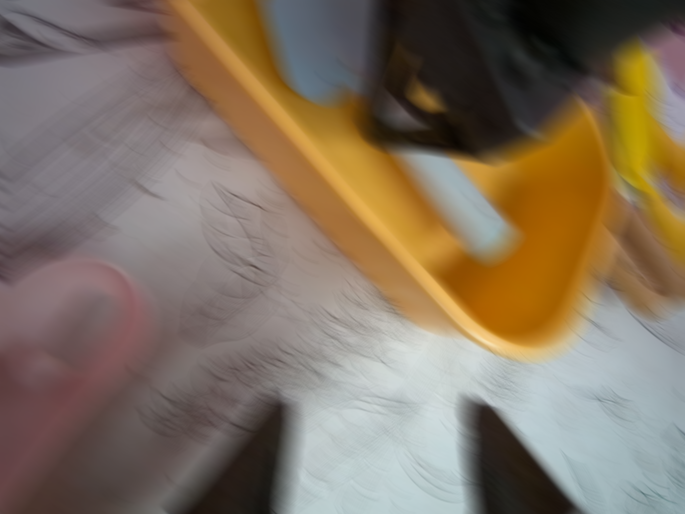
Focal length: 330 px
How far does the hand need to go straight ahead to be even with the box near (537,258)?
That'd be 10 centimeters.
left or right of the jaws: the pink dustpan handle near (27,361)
It's left for the pink dustpan handle near (27,361).
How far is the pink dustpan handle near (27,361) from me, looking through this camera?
9 centimeters.
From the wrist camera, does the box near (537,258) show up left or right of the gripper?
Right!
